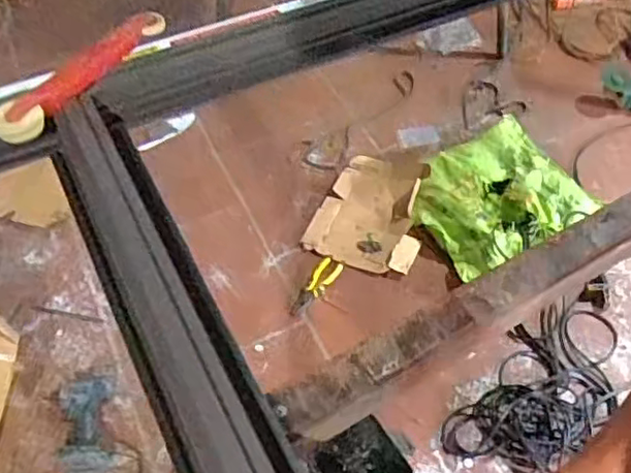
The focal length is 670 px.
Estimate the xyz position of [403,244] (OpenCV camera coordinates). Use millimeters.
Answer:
(217, 19, 1616)

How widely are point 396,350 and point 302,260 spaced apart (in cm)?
108.3

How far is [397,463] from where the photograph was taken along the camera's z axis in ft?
4.155

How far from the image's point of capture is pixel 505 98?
1.966m

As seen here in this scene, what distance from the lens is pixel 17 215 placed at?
1757 millimetres

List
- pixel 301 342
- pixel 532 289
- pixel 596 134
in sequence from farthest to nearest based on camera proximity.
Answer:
1. pixel 596 134
2. pixel 301 342
3. pixel 532 289

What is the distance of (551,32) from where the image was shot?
2168mm

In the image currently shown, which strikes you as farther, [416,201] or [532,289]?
[416,201]

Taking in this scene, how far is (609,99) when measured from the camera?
1.881 m

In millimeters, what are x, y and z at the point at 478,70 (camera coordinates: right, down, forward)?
(501, -507, 2004)

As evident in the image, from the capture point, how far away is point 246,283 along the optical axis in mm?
1551

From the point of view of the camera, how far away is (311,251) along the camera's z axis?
5.359 ft

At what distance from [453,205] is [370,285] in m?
0.289

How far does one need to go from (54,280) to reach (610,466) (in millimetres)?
1470

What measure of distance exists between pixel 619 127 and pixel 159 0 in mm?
1625

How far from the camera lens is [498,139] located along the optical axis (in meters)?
1.800

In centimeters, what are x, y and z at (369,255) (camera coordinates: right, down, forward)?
(13.4, 4.7, 162.5)

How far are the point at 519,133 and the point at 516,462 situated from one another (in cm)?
92.3

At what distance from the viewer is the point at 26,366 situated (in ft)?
4.955

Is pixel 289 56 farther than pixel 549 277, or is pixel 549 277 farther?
pixel 289 56

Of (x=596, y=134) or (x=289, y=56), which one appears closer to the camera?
(x=289, y=56)

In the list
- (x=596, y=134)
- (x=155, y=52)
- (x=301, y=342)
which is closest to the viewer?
(x=155, y=52)

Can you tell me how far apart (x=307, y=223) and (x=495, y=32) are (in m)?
1.010
